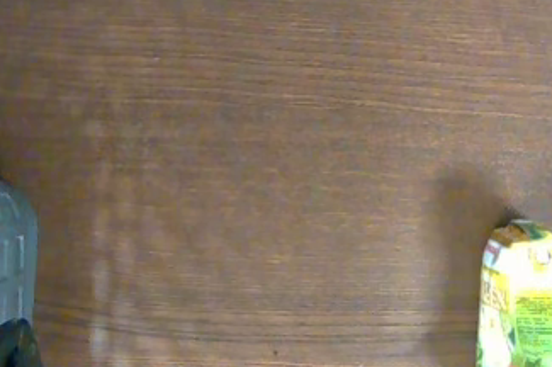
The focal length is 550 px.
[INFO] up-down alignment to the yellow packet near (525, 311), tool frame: 6.1 inches down
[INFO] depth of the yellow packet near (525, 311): 12.8 inches
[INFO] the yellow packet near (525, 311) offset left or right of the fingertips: 4.9 inches to the right
